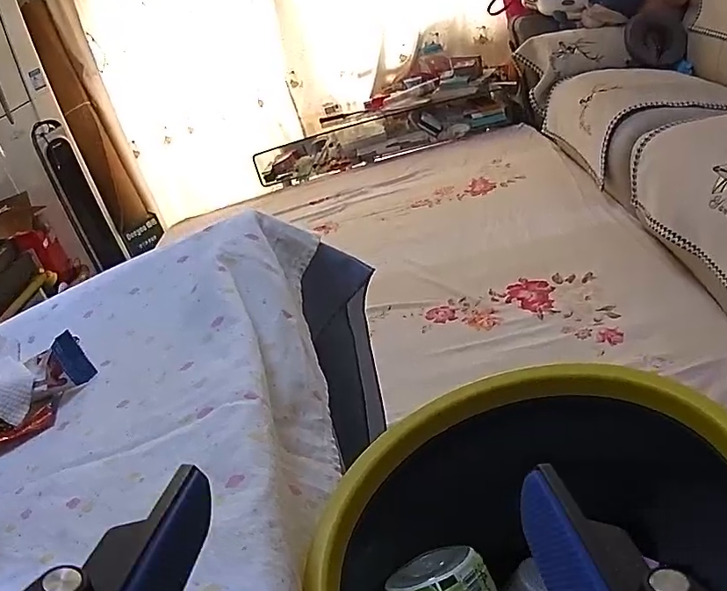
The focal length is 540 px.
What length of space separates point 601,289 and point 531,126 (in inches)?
53.76

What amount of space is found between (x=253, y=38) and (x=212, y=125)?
0.524 meters

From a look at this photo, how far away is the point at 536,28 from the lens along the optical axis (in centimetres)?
196.7

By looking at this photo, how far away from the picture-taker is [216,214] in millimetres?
2661

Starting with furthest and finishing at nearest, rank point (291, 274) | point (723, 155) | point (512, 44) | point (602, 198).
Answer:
point (512, 44), point (602, 198), point (723, 155), point (291, 274)

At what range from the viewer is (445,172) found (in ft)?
6.714

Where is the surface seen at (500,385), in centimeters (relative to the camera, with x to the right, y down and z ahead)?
(8.0, 5.2, 30.4)

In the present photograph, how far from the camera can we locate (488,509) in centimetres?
32.3

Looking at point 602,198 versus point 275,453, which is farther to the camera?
point 602,198

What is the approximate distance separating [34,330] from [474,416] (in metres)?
0.409

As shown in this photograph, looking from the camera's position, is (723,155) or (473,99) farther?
(473,99)

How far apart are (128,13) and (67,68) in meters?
0.456

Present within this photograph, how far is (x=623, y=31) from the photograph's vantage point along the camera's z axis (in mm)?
1699

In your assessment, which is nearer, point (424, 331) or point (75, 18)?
point (424, 331)

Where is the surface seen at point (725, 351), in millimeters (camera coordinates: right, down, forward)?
(681, 92, 847)

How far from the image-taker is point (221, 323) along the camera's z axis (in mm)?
357

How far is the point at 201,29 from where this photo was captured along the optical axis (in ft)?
8.171

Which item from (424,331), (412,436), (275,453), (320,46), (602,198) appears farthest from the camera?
(320,46)

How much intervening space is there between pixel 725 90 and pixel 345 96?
1.885m

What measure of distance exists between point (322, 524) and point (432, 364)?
2.849ft

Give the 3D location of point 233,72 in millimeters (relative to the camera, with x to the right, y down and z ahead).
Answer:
(-675, -1181, 2619)

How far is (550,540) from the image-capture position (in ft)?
0.310

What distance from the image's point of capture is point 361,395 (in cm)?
59.4
